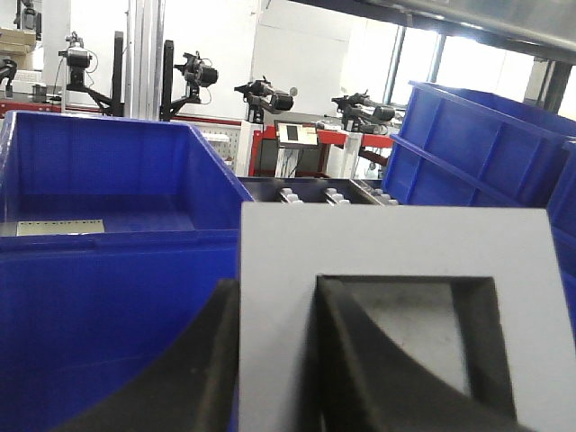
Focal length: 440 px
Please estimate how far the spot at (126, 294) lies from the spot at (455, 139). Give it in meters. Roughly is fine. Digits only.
0.88
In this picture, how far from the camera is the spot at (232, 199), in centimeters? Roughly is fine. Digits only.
71
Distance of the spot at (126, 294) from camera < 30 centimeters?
No.
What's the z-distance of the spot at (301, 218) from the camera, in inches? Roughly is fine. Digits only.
5
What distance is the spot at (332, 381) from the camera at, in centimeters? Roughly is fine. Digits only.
9
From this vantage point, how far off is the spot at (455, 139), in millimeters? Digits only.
1104
